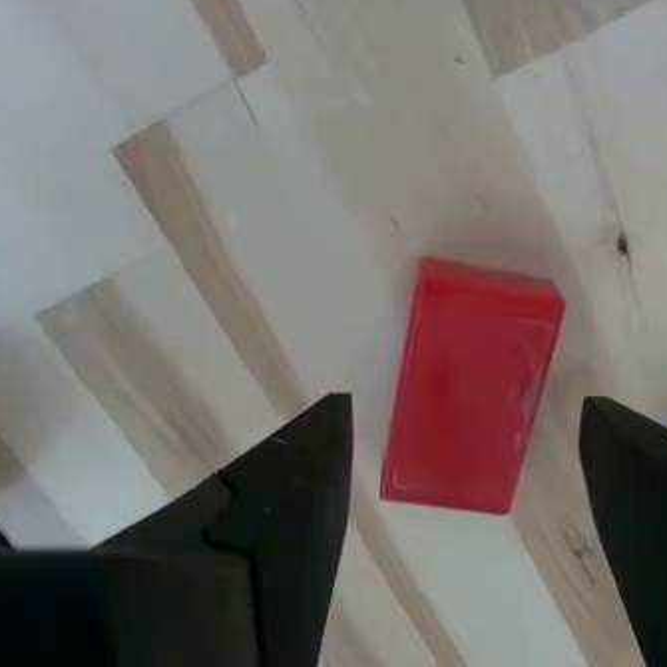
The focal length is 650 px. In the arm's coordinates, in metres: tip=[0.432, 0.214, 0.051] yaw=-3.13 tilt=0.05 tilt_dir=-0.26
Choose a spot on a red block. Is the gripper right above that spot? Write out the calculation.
Red block: at (470, 383)
Where the gripper would land: (462, 330)
Error right in the picture ≈ 0.003 m
Error up in the picture ≈ -0.013 m
Picture right, in the arm's axes = (cos(yaw), sin(yaw)) = (cos(-3.13), sin(-3.13)) = (-1.000, -0.012)
Picture up, in the arm's axes = (-sin(yaw), cos(yaw)) = (0.012, -1.000)
Move = error right × picture right + error up × picture up = 0.003 × (-1.000, -0.012) + (-0.013) × (0.012, -1.000) = (-0.003, 0.013) m
Goal = tip + move = (0.432, 0.214) + (-0.003, 0.013) = (0.429, 0.227) m
Distance to move = √((-0.003)² + 0.013²) = 0.013 m
Lined up (within 0.02 m)? 0.013 < 0.02, so yes
